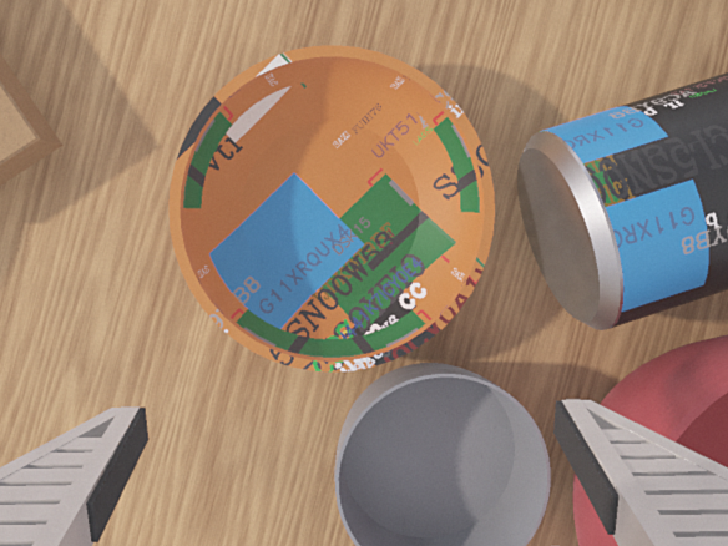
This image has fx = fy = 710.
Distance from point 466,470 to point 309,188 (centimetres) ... 12
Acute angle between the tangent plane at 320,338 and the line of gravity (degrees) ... 40
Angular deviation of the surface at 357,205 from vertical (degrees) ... 90
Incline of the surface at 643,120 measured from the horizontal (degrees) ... 55
